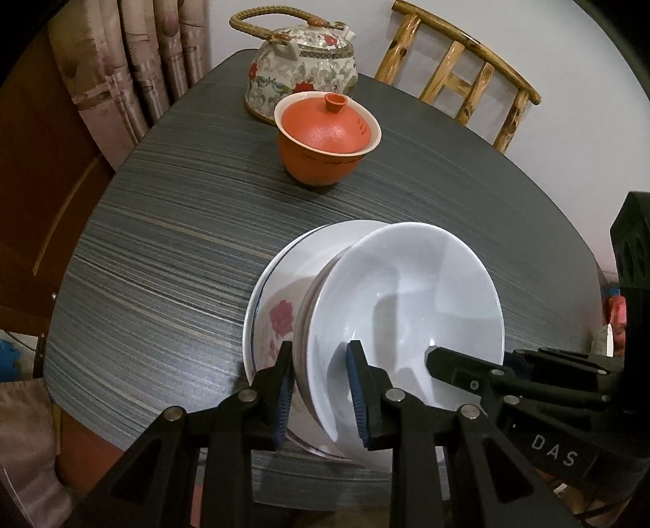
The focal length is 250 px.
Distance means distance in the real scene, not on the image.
The distance from the spot at pixel 352,159 to the spot at pixel 148,344 is 21.4 cm.
The camera depth at the spot at pixel 253,236 is 20.0 cm.
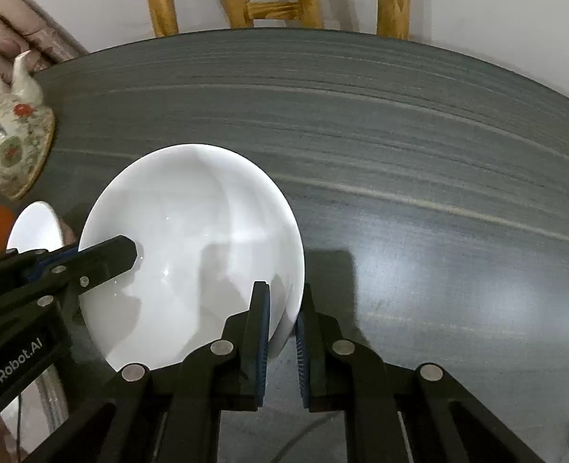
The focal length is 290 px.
The distance from the spot at pixel 383,254 to the spot at pixel 339,11 is 42.5 cm.
The camera depth at the spot at pixel 317,224 is 18.6 cm.
